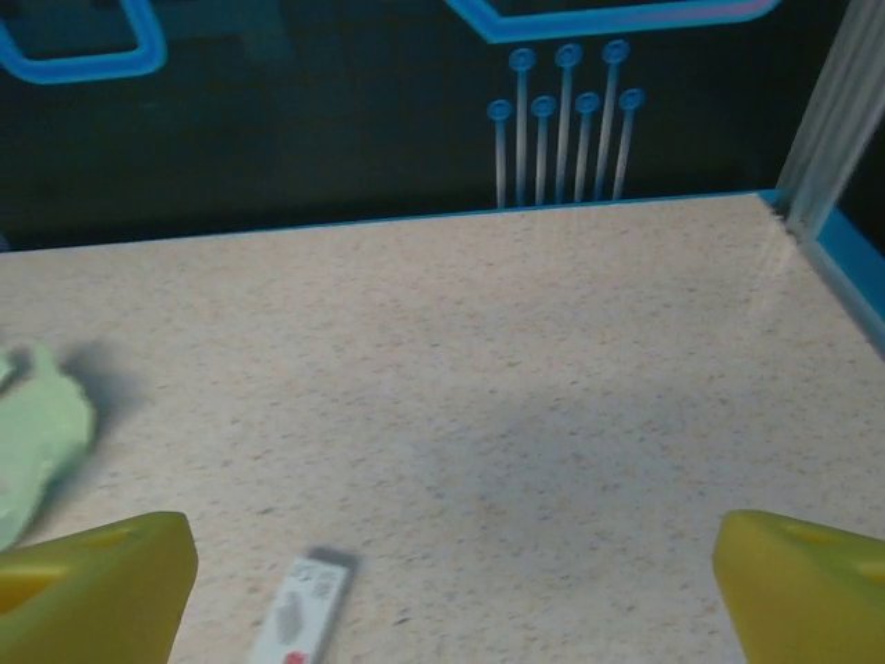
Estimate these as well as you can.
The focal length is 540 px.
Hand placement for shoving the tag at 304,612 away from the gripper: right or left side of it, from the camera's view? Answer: right
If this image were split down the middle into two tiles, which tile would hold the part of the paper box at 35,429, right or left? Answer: left
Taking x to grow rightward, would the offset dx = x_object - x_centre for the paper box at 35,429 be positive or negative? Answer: negative
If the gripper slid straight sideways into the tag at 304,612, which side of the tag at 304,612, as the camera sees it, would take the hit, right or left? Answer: right
